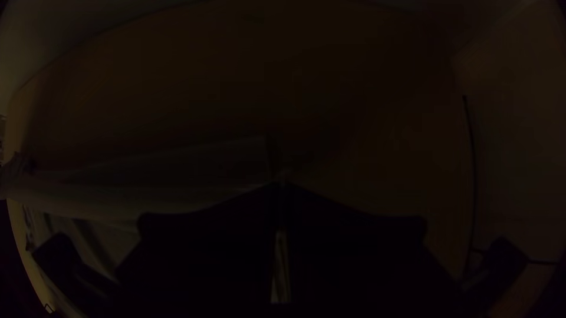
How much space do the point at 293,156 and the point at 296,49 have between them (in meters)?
0.113

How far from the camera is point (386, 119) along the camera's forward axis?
0.655 feet

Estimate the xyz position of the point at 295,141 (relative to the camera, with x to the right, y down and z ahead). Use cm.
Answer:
(1.2, 0.7, 18.7)

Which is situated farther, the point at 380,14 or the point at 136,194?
the point at 380,14

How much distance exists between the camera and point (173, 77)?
187 millimetres

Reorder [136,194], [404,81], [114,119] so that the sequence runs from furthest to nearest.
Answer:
[404,81] > [114,119] > [136,194]

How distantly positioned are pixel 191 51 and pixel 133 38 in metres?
0.104

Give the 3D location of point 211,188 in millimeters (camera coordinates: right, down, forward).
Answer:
(-53, 41, 144)

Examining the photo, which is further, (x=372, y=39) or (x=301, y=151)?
(x=372, y=39)

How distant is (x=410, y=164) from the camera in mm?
194

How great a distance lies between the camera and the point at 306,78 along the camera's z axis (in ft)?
0.652

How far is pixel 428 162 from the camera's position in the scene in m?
0.197

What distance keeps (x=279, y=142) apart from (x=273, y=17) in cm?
14.6

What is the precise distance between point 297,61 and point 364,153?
0.116 metres

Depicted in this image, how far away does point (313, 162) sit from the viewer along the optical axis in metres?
0.185

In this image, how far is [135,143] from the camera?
0.172 m

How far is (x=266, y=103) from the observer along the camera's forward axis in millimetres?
191

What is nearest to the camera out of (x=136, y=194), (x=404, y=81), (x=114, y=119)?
(x=136, y=194)

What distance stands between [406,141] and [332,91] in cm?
10.3

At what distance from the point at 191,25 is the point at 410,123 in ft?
0.933

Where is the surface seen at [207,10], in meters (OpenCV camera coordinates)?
(-0.093, -0.155, 0.205)

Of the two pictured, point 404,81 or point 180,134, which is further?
point 404,81

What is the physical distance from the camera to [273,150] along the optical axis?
0.600 ft
